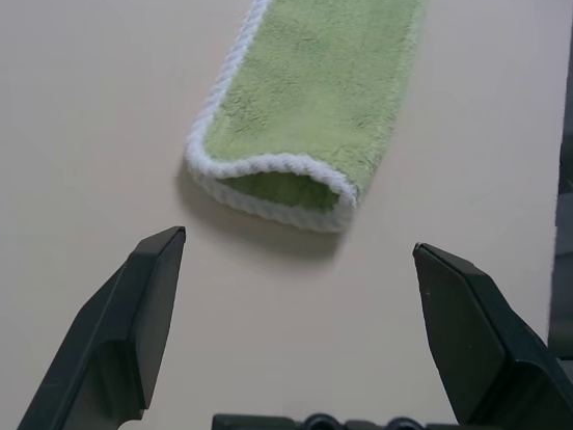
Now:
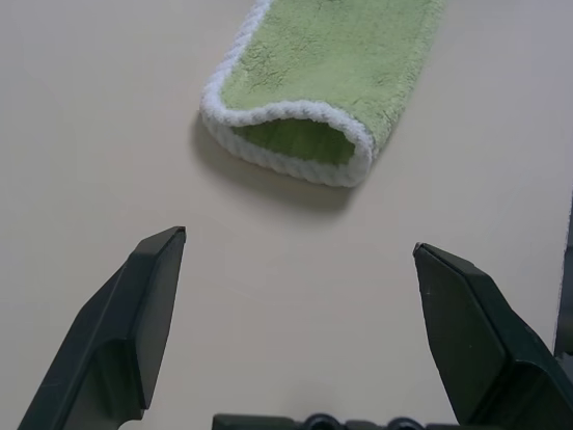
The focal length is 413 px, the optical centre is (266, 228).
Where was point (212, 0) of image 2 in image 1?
[189, 42]
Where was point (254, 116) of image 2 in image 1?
[238, 169]
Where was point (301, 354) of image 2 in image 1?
[298, 405]
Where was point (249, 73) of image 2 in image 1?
[231, 118]
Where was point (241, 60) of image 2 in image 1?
[222, 106]
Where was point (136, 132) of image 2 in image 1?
[121, 184]
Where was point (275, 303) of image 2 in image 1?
[269, 354]
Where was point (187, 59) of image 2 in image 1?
[168, 106]
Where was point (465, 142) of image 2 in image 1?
[446, 180]
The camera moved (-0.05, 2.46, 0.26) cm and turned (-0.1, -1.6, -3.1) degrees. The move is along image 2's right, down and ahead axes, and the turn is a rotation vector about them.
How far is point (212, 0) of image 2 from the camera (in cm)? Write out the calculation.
In image 1: (189, 42)
Lens distortion: small
Corrected for the turn = (189, 42) rotated by (0.1, 1.6, 3.1) degrees = (211, 38)
Disparity in y = 38 - 0 = 38 px
Pixels from centre = 38 - 228 = -190 px
Depth = (focal length · move down - pixels from centre · move ahead) / disparity = (413 · 2.46 - (-190) · 0.26) / 38 = (1015.98 - (-49.4)) / 38 = 1065.38 / 38 = 28.0 cm
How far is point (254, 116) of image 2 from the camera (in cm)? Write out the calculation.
In image 1: (238, 169)
Lens distortion: small
Corrected for the turn = (238, 169) rotated by (0.1, 1.6, 3.1) degrees = (253, 167)
Disparity in y = 167 - 116 = 51 px
Pixels from centre = 167 - 228 = -61 px
Depth = (focal length · move down - pixels from centre · move ahead) / disparity = (413 · 2.46 - (-61) · 0.26) / 51 = (1015.98 - (-15.86)) / 51 = 1031.84 / 51 = 20.2 cm
